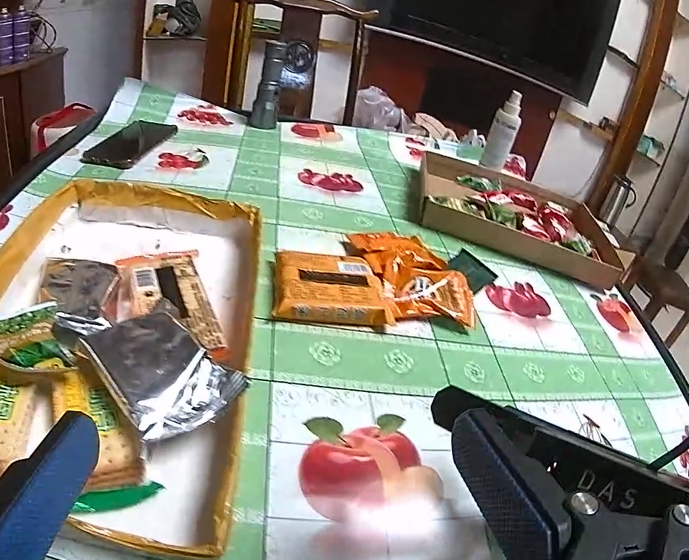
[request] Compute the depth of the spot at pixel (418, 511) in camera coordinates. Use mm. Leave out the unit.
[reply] 222
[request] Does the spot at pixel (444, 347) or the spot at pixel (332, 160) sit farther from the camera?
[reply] spot at pixel (332, 160)
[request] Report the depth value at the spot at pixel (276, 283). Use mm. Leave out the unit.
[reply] 339
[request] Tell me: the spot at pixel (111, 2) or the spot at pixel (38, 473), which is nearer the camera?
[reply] spot at pixel (38, 473)
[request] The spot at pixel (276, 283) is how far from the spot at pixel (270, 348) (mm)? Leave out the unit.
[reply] 65
